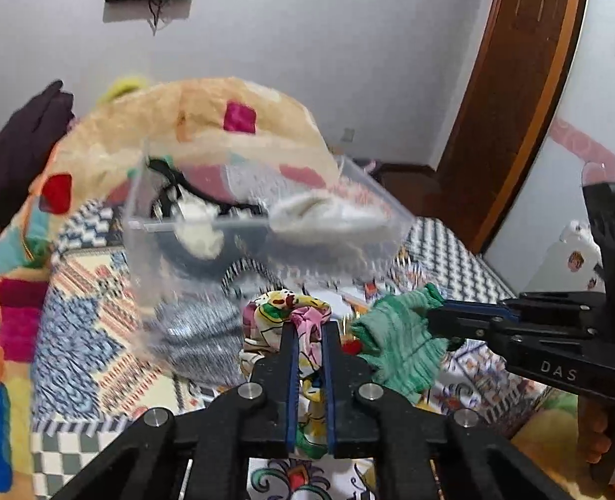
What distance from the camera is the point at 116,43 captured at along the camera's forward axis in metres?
0.96

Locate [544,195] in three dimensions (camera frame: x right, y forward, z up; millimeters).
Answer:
(983, 984, 230)

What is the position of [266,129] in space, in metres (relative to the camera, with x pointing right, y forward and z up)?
(-0.106, 0.741, 0.309)

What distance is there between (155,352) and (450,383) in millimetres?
233

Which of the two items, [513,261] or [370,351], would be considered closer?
[370,351]

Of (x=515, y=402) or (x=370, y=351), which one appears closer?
(x=370, y=351)

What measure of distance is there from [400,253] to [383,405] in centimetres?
32.7

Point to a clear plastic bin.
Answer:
(262, 236)

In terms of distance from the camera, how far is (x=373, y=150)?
2.01 m

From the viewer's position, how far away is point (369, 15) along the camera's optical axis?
132.9cm

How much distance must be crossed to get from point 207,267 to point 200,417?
0.17 meters

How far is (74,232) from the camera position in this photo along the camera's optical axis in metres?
0.27

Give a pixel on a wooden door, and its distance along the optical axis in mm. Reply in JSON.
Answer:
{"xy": [512, 96], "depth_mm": 1492}

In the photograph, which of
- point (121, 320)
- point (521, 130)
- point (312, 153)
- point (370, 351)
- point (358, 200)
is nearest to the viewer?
point (370, 351)

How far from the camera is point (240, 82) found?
0.73 metres

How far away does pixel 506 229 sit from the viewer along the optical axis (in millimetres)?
1195

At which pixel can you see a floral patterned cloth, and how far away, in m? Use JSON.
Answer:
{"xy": [285, 314], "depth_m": 0.129}

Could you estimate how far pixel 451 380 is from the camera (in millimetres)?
229

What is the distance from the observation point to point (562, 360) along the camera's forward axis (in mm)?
95

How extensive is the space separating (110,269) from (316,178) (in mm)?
482
